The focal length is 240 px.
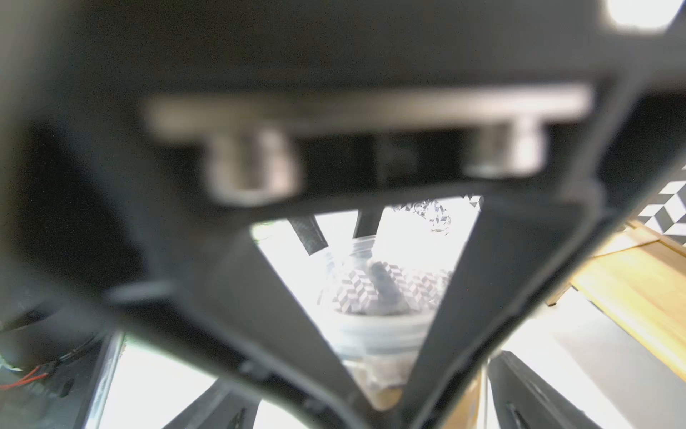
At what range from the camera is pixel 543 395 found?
6.6 cm

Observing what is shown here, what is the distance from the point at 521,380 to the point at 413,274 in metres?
0.04

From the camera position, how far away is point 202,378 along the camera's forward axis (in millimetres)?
243

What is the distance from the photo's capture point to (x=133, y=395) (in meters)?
0.22

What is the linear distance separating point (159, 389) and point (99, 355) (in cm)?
7.5

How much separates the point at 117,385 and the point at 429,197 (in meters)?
0.34

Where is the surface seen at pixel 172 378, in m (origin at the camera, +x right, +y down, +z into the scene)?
(-0.182, 0.145, 0.238)

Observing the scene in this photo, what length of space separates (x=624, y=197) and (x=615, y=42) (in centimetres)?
1.9

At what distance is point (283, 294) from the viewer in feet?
0.13

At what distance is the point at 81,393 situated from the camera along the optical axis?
0.22 metres

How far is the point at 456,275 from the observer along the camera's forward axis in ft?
0.15

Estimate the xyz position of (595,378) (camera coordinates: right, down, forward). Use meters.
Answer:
(0.326, 0.199, 0.324)

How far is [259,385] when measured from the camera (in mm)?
45

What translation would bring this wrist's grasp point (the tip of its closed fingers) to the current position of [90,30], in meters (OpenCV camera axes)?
(-0.022, -0.065, -0.076)

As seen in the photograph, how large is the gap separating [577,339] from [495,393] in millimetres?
423

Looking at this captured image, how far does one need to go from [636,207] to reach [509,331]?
0.082 ft

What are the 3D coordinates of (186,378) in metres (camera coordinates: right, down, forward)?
(-0.169, 0.147, 0.240)

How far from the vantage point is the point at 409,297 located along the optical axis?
0.222ft

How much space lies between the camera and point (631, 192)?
0.106ft
